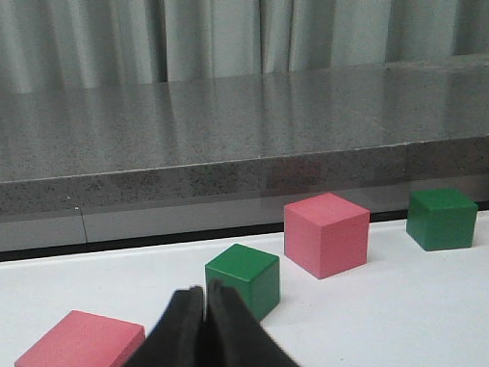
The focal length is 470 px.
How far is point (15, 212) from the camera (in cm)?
53.2
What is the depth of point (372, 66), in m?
1.08
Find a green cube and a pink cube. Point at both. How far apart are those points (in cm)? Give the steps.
Green cube: pixel (248, 270), depth: about 40.3 cm
Pink cube: pixel (325, 226), depth: about 44.8 cm
Offset in the image plane: about 8.5 cm
Depth offset = 44.8 - 40.3 = 4.5 cm
Straight-line distance = sqrt(offset in the image plane^2 + depth offset^2) = sqrt(8.5^2 + 4.5^2) = 9.6 cm
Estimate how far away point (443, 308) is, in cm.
41.2
